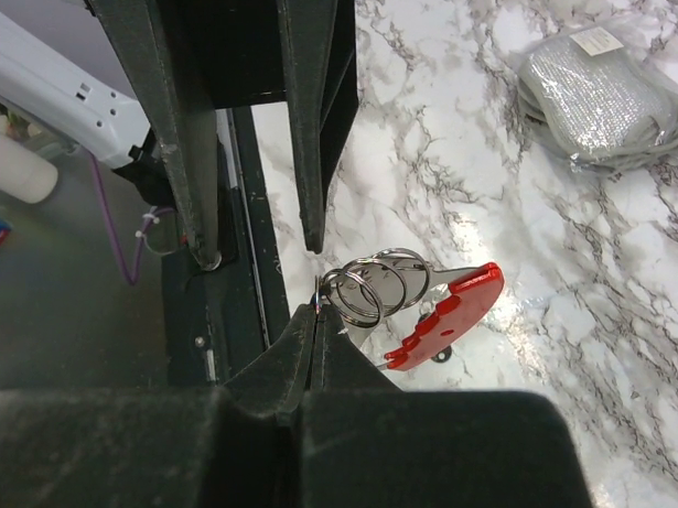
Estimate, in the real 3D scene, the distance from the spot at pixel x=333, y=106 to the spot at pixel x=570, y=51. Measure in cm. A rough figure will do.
~35cm
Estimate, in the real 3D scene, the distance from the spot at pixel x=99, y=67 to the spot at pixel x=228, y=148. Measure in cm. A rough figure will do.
~28cm
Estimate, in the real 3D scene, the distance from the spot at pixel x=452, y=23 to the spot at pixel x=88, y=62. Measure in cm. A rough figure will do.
~55cm
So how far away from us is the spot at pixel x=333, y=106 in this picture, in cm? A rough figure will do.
Roughly 17cm.
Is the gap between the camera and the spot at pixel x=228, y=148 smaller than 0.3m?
No
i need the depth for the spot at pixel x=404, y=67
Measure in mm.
Estimated at 558mm.
